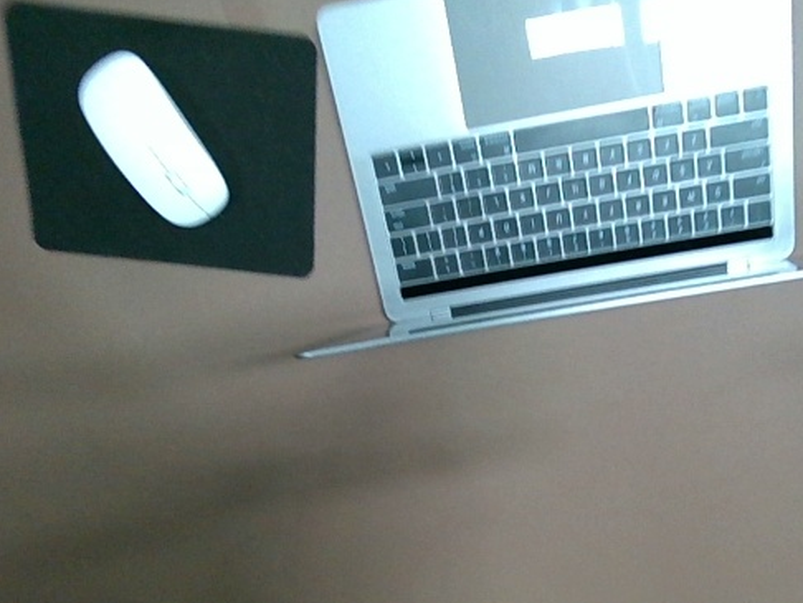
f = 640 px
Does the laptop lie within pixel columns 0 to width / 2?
no

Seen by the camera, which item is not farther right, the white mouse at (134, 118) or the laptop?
the white mouse

